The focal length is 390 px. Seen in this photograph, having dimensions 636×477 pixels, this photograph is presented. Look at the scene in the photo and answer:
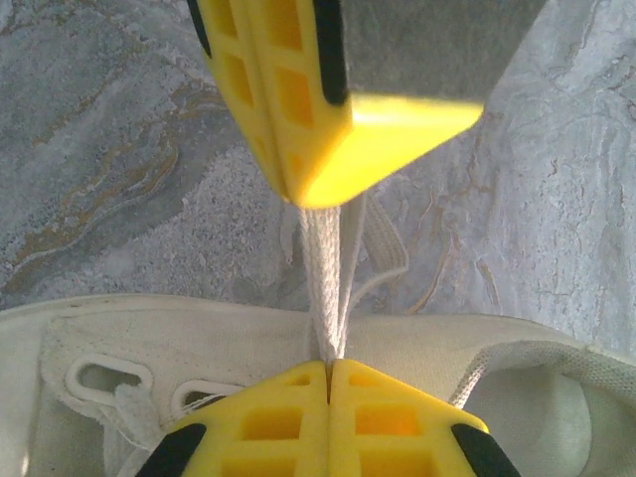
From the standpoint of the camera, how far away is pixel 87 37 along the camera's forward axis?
0.199m

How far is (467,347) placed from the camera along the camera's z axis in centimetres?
10.5

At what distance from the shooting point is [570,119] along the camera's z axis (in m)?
0.248

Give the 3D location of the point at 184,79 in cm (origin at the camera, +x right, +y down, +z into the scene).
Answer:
(-7.2, -8.3, 20.2)

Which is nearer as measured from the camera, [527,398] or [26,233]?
[527,398]

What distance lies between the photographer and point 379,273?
0.188m

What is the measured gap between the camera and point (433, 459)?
5.5 centimetres

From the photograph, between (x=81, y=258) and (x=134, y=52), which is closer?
(x=81, y=258)

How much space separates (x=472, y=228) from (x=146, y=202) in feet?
0.541

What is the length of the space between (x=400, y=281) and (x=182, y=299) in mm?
106

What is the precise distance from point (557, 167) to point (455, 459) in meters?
0.231

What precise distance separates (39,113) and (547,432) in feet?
0.823

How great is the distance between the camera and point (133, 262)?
170 millimetres

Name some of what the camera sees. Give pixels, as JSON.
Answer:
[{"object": "white lace", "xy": [327, 279]}]

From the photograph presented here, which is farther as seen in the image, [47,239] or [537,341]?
[47,239]

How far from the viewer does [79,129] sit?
0.601ft

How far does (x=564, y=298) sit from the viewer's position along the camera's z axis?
0.680 feet

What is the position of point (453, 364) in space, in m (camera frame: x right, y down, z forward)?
(0.034, 0.032, 0.100)
